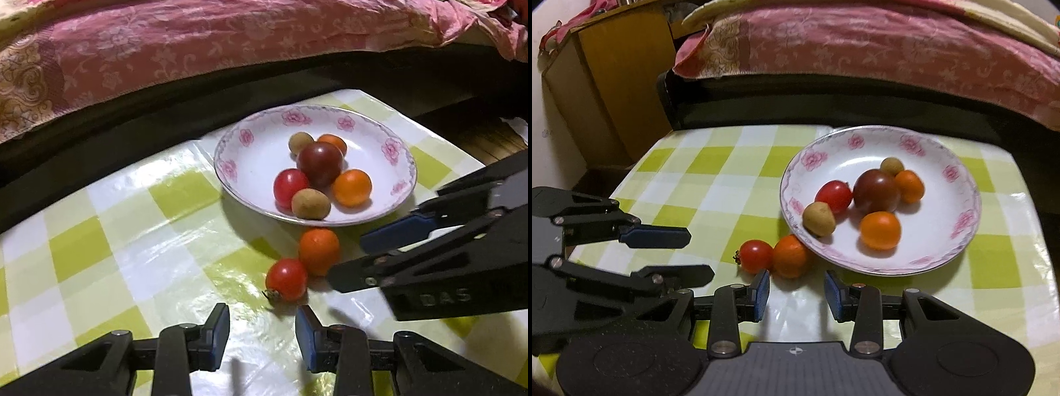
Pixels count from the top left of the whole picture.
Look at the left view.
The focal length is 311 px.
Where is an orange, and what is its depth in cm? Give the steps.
Pixel: (319, 250)
Endpoints: (319, 228), (319, 277)
Size in the image = 277 − 228 = 49 px
Real size ≈ 3.4 cm
Depth = focal length × real size ÷ size in the image = 311 × 3.4 ÷ 49 = 21.6 cm
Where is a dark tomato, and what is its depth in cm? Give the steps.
Pixel: (320, 160)
Endpoints: (305, 147), (336, 178)
Size in the image = √((336 − 305)² + (178 − 147)²) = 44 px
Real size ≈ 3.8 cm
Depth = focal length × real size ÷ size in the image = 311 × 3.8 ÷ 44 = 26.9 cm
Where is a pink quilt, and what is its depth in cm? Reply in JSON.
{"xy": [197, 29], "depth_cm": 27.5}
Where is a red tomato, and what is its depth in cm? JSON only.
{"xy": [290, 188], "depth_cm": 24.6}
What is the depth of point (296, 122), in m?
0.33
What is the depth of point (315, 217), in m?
0.23
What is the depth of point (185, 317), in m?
0.20
